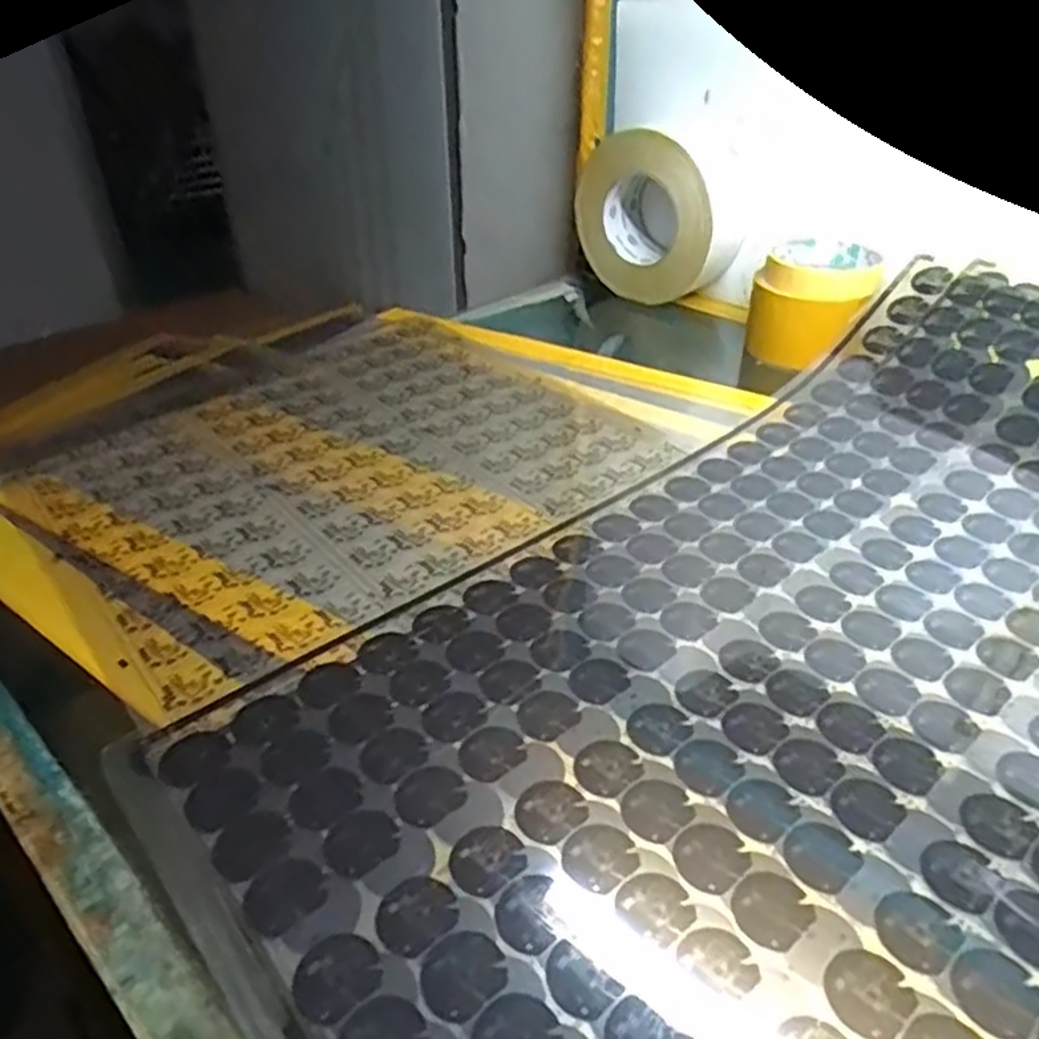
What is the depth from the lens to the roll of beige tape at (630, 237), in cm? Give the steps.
Edges: (656, 129), (656, 306)
Actual size across the view ≈ 15.4 cm
Size in pixels = 306 - 129 = 177 px
Focal length ≈ 810 px
Depth = focal length * actual size / size in pixels = 810 * 15.4 / 177 = 70.5 cm
